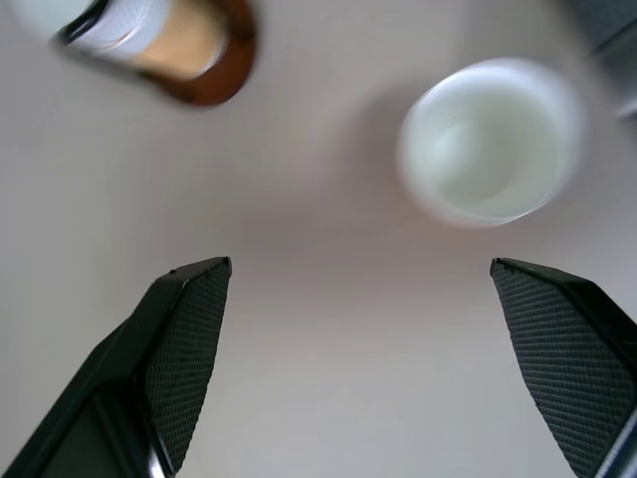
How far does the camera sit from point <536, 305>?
85 millimeters
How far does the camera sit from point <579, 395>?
71 millimeters
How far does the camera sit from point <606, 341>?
64 millimeters
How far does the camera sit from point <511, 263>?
98 millimeters
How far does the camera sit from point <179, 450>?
70 millimeters
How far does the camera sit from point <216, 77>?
292 millimeters
